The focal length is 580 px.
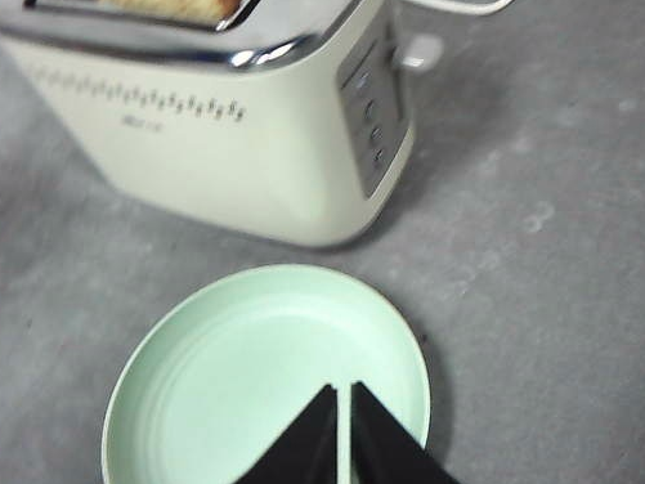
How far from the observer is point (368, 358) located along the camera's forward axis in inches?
14.74

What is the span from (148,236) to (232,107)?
20.2 centimetres

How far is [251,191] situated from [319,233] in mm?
56

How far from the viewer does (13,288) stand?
48.2 cm

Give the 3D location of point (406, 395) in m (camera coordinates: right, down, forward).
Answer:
(0.051, 0.093, 0.347)

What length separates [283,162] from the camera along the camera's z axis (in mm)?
350

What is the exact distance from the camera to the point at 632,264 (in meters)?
0.38

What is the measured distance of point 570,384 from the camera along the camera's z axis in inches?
13.46

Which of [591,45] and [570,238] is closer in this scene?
[570,238]

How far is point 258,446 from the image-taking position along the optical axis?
356 millimetres

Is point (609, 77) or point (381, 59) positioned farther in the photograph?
point (609, 77)

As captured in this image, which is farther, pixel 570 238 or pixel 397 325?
pixel 570 238

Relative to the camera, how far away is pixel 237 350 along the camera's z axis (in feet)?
1.30

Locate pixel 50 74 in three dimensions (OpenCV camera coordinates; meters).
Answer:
(-0.173, -0.107, 0.383)

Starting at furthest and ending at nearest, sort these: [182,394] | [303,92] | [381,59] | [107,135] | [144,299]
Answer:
[144,299], [107,135], [182,394], [381,59], [303,92]

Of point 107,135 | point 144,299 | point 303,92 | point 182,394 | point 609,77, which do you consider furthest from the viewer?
point 609,77

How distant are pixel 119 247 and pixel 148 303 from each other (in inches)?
2.71

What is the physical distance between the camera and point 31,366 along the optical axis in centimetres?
43.2

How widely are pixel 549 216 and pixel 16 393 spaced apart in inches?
15.86

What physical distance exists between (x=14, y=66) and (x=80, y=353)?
431mm

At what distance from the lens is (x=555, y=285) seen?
38.3 centimetres

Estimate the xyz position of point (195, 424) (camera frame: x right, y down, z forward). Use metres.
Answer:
(-0.082, 0.117, 0.373)

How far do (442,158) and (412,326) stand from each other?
15.4cm
